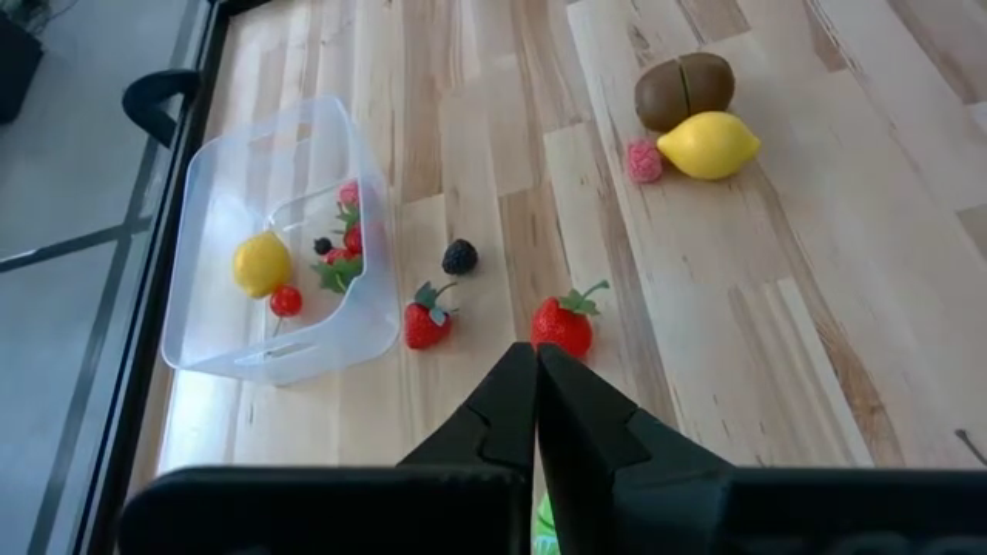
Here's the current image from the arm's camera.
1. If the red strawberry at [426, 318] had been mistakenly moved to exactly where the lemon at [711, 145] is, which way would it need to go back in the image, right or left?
left
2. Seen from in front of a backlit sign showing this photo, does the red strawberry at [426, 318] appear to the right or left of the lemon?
left
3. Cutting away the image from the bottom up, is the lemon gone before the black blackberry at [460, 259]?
no
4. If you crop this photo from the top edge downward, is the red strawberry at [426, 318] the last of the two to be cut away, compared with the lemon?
yes
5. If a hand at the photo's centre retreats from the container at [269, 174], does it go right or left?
right
